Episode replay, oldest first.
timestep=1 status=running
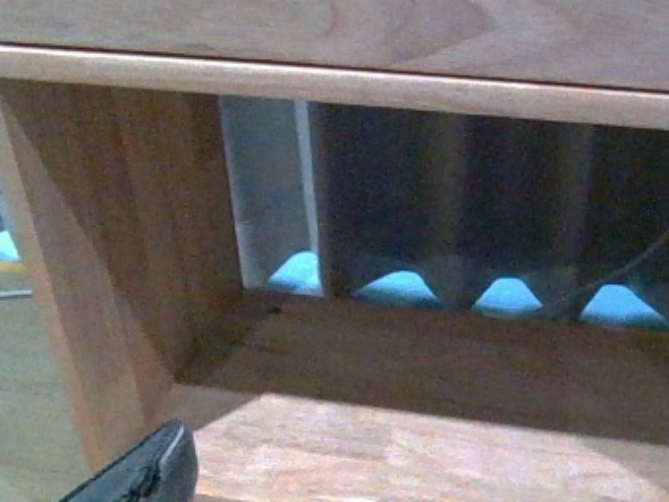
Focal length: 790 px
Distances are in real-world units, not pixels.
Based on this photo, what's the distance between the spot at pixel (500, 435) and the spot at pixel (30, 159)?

408 millimetres.

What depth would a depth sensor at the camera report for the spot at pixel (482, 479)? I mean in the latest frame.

602 millimetres.

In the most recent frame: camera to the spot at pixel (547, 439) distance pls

635 millimetres.

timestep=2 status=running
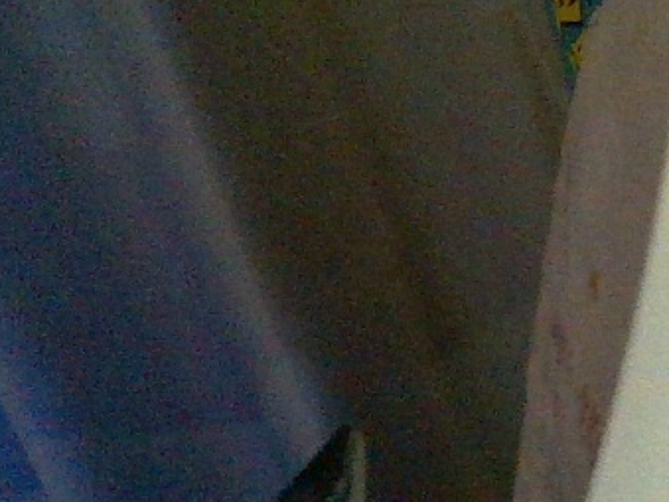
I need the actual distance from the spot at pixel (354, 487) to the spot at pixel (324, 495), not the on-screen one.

9 millimetres.

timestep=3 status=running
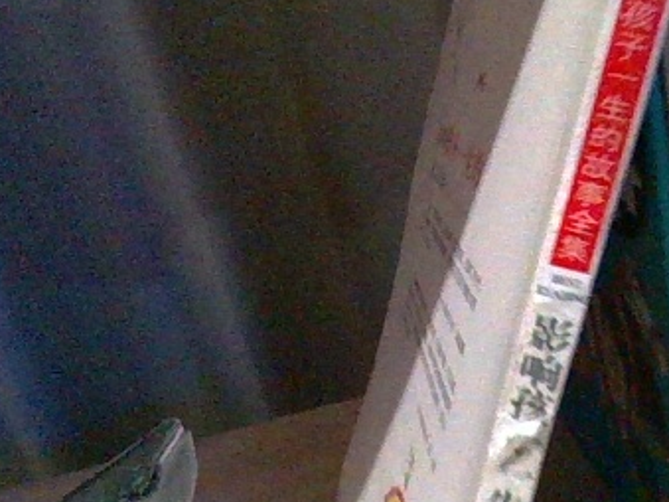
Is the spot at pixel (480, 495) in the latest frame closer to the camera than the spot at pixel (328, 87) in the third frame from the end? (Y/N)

Y.

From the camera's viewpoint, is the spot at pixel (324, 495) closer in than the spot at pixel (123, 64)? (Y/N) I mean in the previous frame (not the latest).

Y.

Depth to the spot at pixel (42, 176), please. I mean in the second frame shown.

418 millimetres.

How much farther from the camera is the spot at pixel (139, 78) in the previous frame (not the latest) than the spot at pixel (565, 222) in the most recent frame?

302 millimetres.

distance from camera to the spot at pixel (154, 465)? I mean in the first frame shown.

91 millimetres.

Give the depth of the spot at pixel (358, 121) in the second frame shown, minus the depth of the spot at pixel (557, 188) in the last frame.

301 millimetres.

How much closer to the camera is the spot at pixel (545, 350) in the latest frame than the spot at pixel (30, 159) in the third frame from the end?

402 millimetres.

